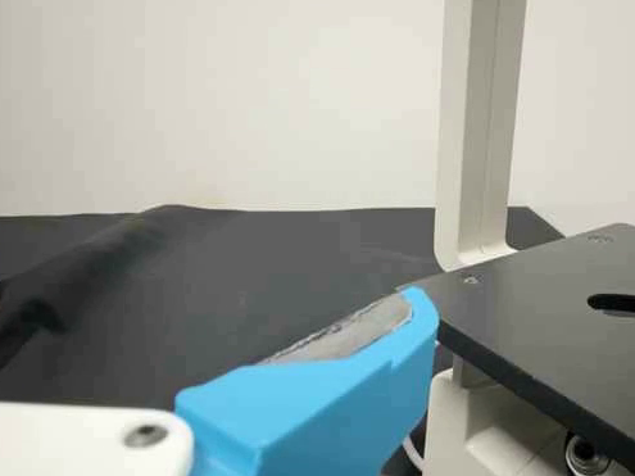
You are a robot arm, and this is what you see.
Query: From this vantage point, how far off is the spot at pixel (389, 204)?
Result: 45.2 in
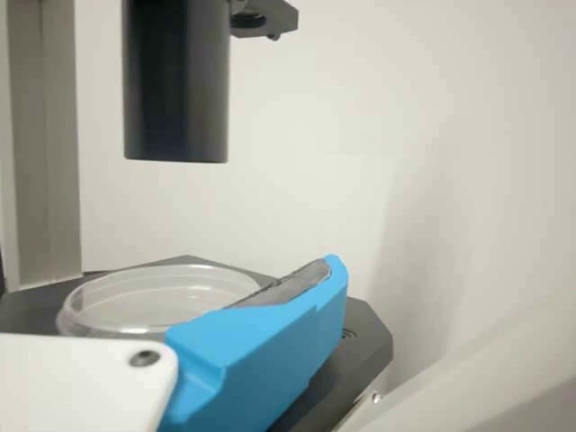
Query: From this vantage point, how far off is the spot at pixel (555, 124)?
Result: 15.3 in
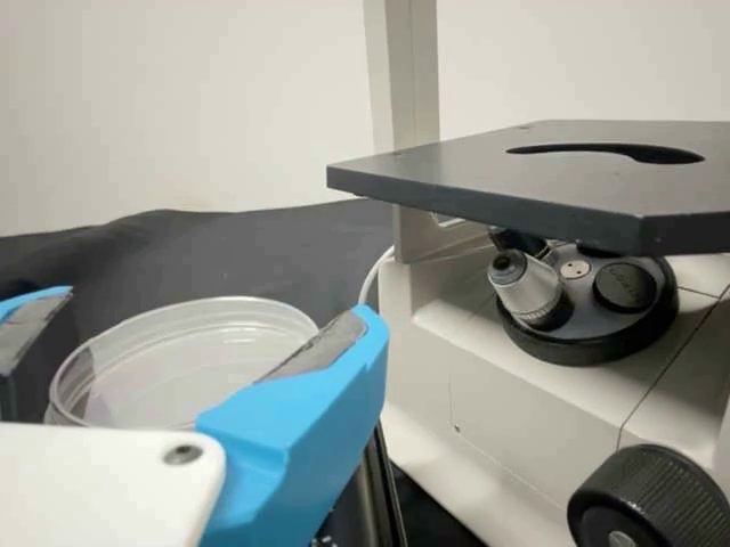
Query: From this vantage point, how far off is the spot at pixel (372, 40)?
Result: 12.2 in
